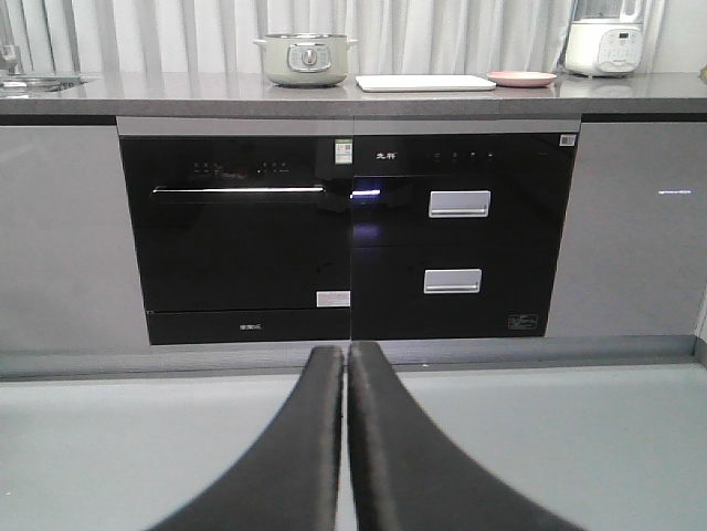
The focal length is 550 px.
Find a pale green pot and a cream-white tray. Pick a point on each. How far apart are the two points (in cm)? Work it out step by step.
Pale green pot: pixel (305, 59), depth ≈ 149.7 cm
Cream-white tray: pixel (424, 82), depth ≈ 162.5 cm
Gap across the image ≈ 34.6 cm
Depth gap = 162.5 - 149.7 = 12.8 cm
Total distance = sqrt(gap across the image^2 + depth gap^2) = sqrt(34.6^2 + 12.8^2) = 36.9 cm
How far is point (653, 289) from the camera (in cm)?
162.9
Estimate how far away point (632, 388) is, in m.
1.603
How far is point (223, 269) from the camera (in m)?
1.524
